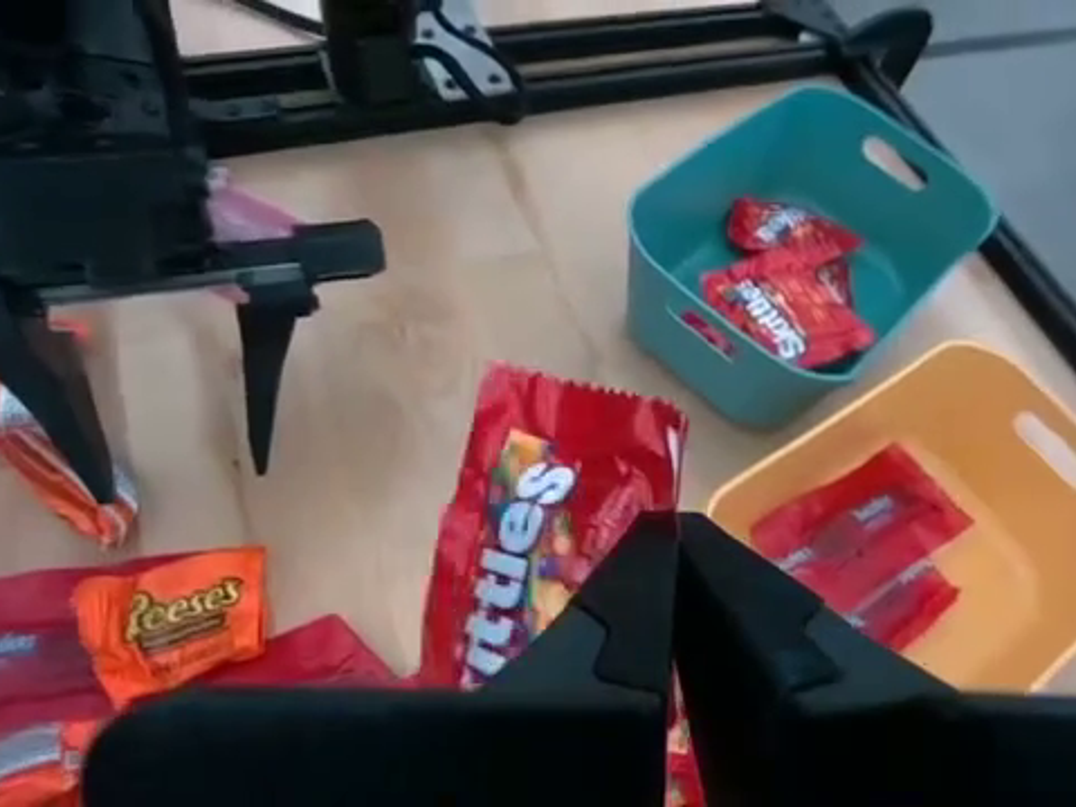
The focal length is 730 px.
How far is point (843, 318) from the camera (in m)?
0.410
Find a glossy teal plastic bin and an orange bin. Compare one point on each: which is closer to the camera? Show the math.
Glossy teal plastic bin: at (787, 158), depth ~ 48.0 cm
Orange bin: at (1072, 549), depth ~ 36.2 cm
Depths: 36.2 < 48.0
Closer to the camera: orange bin
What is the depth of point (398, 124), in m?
0.475
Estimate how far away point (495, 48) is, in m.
0.511
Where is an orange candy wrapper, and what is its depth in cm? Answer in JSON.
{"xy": [174, 619], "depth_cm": 29.6}
